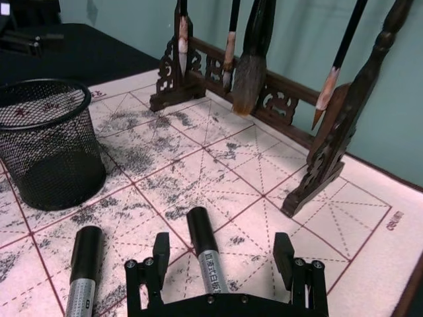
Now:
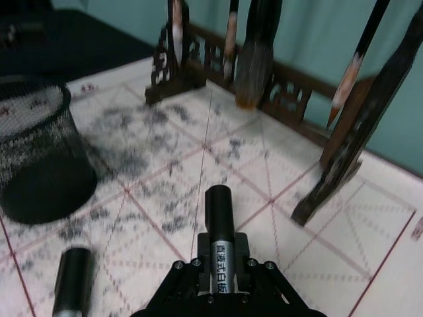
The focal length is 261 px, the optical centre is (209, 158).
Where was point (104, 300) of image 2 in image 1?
[113, 274]
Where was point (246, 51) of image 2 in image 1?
[243, 63]
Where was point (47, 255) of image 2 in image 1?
[62, 235]
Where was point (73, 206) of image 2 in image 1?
[85, 196]
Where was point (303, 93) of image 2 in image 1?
[292, 101]
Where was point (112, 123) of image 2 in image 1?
[119, 126]
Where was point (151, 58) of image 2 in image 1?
[156, 70]
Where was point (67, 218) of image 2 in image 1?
[80, 206]
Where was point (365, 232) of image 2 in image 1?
[345, 223]
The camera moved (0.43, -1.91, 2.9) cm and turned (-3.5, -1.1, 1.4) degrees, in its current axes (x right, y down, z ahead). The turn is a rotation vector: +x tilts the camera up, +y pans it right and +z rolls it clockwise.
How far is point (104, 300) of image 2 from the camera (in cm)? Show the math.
Match in image 1: (113, 274)
Lens distortion: small
With the camera's turn undone = (113, 274) rotated by (3.5, 1.1, -1.4) degrees = (124, 257)
Disparity in y = 257 - 300 = -43 px
Pixels from centre = 257 - 158 = 99 px
Depth = (focal length × move down - pixels from centre × move ahead) / disparity = (261 × (-1.91) - 99 × 2.9) / (-43) = (-498.51 - 287.1) / (-43) = -785.61 / (-43) = 18.3 cm
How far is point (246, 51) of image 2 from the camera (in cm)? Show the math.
Match in image 1: (243, 63)
Lens distortion: small
With the camera's turn undone = (243, 63) rotated by (3.5, 1.1, -1.4) degrees = (246, 43)
Disparity in y = 43 - 51 = -8 px, too small to triangulate
Depth by eye ≈ 21.9 cm
